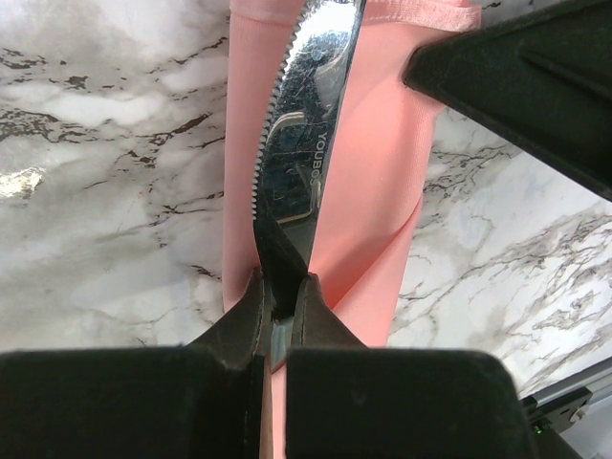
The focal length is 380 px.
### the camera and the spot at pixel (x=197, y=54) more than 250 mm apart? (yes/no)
no

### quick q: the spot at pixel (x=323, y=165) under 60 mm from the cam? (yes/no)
no

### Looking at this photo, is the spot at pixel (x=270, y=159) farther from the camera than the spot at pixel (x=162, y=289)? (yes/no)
no

